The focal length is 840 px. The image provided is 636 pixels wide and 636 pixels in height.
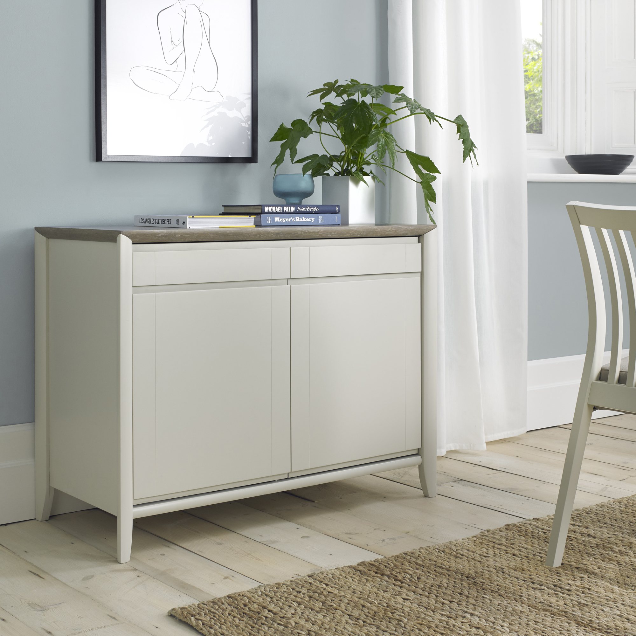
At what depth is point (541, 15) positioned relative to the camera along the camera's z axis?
135 inches

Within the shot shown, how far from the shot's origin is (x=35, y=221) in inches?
85.9

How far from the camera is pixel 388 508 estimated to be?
2.31m

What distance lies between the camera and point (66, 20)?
2.18m

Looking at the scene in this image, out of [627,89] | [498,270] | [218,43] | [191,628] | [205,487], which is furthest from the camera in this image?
[627,89]

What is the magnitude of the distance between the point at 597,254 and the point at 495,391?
1031 mm

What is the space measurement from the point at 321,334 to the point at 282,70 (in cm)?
91

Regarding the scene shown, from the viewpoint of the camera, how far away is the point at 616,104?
11.5 feet

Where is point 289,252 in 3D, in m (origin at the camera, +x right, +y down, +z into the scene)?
(-0.07, -0.16, 2.09)

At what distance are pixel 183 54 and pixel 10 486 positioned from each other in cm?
126

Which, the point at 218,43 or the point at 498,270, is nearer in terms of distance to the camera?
the point at 218,43

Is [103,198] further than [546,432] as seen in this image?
No

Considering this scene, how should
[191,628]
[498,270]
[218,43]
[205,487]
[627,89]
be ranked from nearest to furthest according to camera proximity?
[191,628]
[205,487]
[218,43]
[498,270]
[627,89]

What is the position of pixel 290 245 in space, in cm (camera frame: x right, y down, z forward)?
(-7, -18, 209)

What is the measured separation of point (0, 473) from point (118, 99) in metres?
1.03

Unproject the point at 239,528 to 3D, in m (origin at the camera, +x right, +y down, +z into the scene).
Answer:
(-0.20, 0.54, 2.14)

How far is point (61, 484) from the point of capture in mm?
2127

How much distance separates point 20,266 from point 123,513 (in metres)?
0.73

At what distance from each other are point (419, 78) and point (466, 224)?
50 cm

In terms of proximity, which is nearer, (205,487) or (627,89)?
(205,487)

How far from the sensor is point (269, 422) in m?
2.10

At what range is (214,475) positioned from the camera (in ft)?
6.62

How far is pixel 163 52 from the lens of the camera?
2.32m
